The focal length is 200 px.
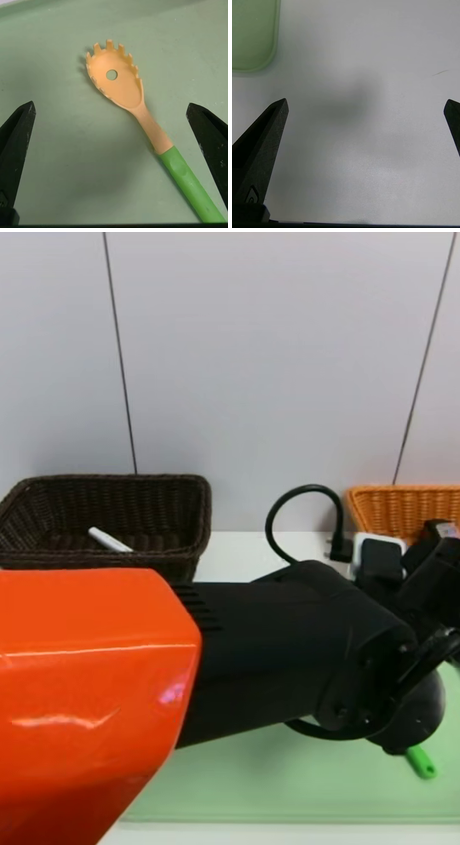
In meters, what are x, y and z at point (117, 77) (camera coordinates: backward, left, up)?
(-0.174, -0.003, 0.031)

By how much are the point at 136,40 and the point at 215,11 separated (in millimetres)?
77

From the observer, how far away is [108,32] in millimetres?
186

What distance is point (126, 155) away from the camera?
17.0 cm

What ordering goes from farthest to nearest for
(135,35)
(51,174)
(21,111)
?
(135,35)
(51,174)
(21,111)

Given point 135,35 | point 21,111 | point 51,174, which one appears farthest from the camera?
point 135,35

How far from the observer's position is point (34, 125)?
0.559 feet

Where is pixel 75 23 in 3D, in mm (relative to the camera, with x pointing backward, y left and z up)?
(-186, 36, 84)

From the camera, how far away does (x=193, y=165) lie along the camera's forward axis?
171mm

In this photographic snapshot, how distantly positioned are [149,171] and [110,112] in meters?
0.058

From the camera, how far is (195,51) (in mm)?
186

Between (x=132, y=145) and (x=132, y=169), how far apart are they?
0.020 metres

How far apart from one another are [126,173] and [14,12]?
0.582 ft

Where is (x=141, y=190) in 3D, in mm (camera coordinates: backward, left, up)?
(-166, -22, -62)

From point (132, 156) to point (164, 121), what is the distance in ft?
0.130

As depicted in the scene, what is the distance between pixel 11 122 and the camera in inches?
3.71

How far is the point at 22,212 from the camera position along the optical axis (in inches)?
6.26

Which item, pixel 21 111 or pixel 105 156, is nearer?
pixel 21 111

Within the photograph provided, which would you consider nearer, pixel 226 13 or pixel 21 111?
pixel 21 111

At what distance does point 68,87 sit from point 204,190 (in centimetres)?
13.6

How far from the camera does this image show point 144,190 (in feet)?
0.544

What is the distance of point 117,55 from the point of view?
0.175 meters
